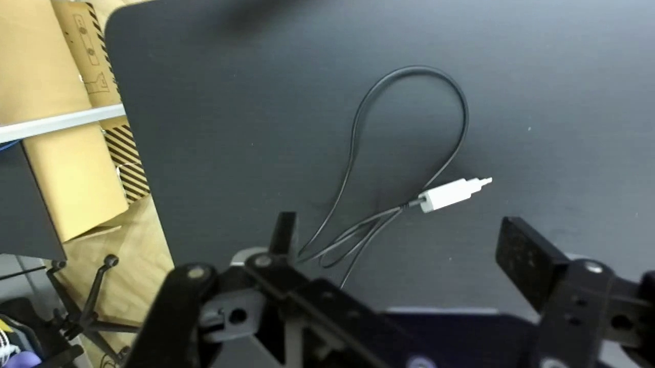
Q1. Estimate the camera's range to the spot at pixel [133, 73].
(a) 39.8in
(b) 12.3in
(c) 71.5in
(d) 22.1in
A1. (d)

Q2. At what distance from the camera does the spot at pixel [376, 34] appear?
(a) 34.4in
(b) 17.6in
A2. (b)

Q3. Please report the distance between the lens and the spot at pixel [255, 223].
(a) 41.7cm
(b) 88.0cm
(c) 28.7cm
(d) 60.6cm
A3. (d)

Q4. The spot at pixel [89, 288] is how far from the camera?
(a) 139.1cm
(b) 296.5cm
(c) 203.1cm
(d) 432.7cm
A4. (c)

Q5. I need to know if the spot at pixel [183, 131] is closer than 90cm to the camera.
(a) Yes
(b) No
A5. (a)

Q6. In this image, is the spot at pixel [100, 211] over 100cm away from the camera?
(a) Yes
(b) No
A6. (a)

